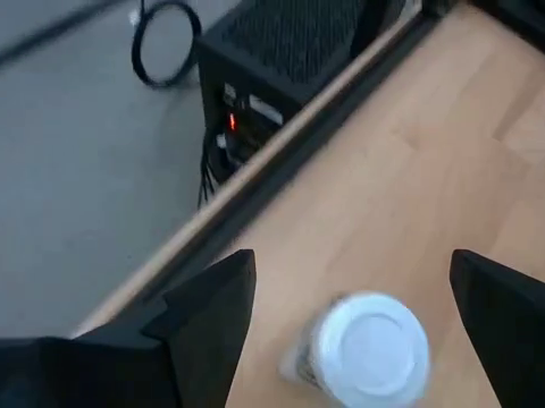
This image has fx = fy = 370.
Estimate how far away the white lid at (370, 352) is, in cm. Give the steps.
Real size ≈ 4.7 cm
Edge pixels: (319, 320), (425, 388)
Apparent size = √((425 - 319)² + (388 - 320)²) = 126 px
Distance from the camera = focal length · real size / apparent size = 370 · 4.7 / 126 = 13.8 cm
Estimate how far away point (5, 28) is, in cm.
124.3
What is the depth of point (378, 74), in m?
0.332
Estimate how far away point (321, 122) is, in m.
0.292
